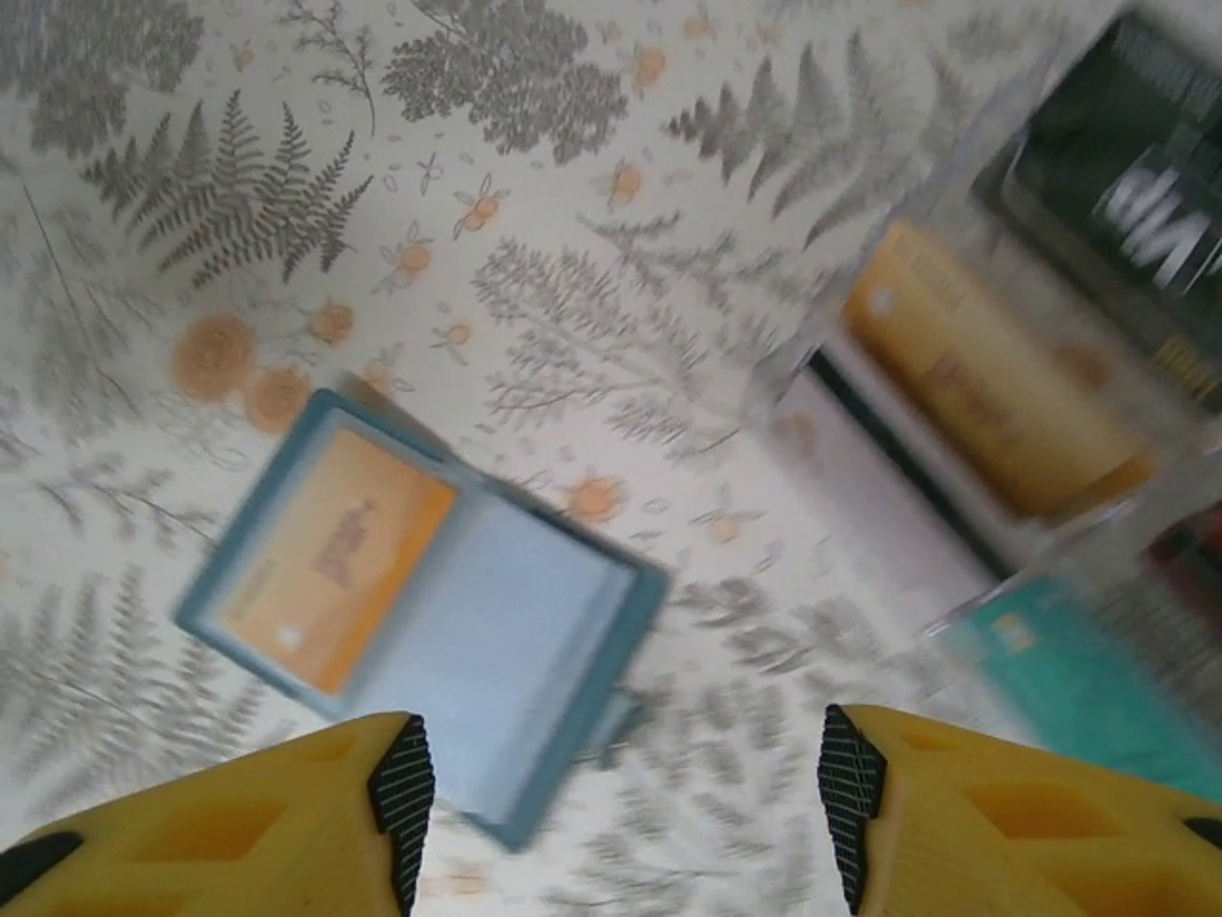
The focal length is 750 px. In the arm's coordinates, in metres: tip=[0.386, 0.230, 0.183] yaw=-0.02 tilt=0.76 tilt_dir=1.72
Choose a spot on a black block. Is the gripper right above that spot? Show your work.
Black block: at (1127, 172)
Where the gripper would land: (702, 710)
Error right in the picture: about 0.114 m
Error up in the picture: about 0.121 m
Picture right, in the arm's axes = (cos(yaw), sin(yaw)) = (cos(-0.02), sin(-0.02)) = (1.000, -0.020)
Picture up, in the arm's axes = (-sin(yaw), cos(yaw)) = (0.020, 1.000)
Move = error right * picture right + error up * picture up = 0.114 * (1.000, -0.020) + 0.121 * (0.020, 1.000) = (0.116, 0.119) m
Goal = tip + move = (0.386, 0.230) + (0.116, 0.119) = (0.502, 0.349) m
Distance to move = sqrt(0.116^2 + 0.119^2) = 0.166 m
Lined up (within 0.02 m)? 0.166 >= 0.02, so no
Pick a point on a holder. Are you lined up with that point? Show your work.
Holder: at (421, 610)
Where the gripper would land: (702, 710)
Error right in the picture: about -0.098 m
Error up in the picture: about 0.035 m
Picture right, in the arm's axes = (cos(yaw), sin(yaw)) = (cos(-0.02), sin(-0.02)) = (1.000, -0.020)
Picture up, in the arm's axes = (-sin(yaw), cos(yaw)) = (0.020, 1.000)
Move = error right * picture right + error up * picture up = -0.098 * (1.000, -0.020) + 0.035 * (0.020, 1.000) = (-0.097, 0.037) m
Goal = tip + move = (0.386, 0.230) + (-0.097, 0.037) = (0.289, 0.267) m
Distance to move = sqrt((-0.097)^2 + 0.037^2) = 0.104 m
Lined up (within 0.02 m)? 0.104 >= 0.02, so no
